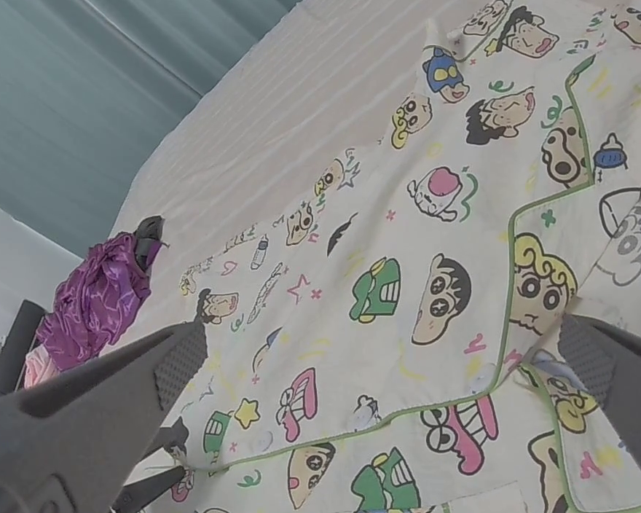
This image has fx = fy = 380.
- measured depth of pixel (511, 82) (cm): 22.6
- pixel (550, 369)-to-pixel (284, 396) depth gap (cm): 12.6
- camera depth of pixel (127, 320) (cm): 65.6
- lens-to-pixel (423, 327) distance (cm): 22.0
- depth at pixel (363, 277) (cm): 27.0
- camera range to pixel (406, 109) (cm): 28.9
